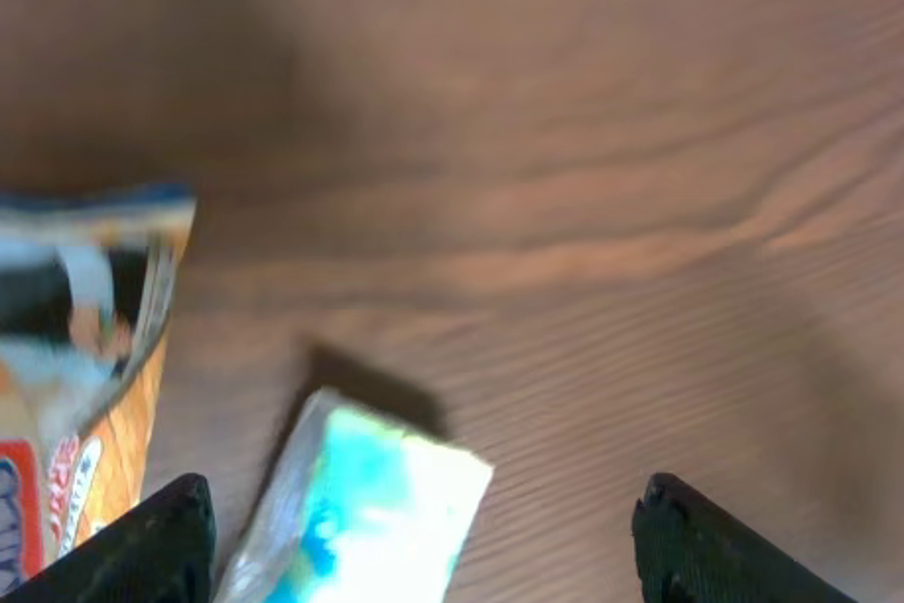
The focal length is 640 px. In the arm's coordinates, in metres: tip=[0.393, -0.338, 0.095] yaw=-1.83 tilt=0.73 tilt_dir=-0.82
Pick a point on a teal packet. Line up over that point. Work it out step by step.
Teal packet: at (343, 562)
Going straight down, the gripper lands at: (279, 452)
Offset right in the picture ~ 0.013 m
Offset up in the picture ~ -0.025 m
Picture right, in the arm's axes = (cos(yaw), sin(yaw)) = (cos(-1.83), sin(-1.83)) = (-0.256, -0.967)
Picture up, in the arm's axes = (-sin(yaw), cos(yaw)) = (0.967, -0.256)
Move = offset right * picture right + offset up * picture up = 0.013 * (-0.256, -0.967) + (-0.025) * (0.967, -0.256) = (-0.028, -0.006) m
Target = tip + move = (0.393, -0.338) + (-0.028, -0.006) = (0.365, -0.344) m
Distance to move = sqrt((-0.028)**2 + (-0.006)**2) = 0.029 m
Lined up before the move (within 0.02 m)? 0.029 >= 0.02, so no
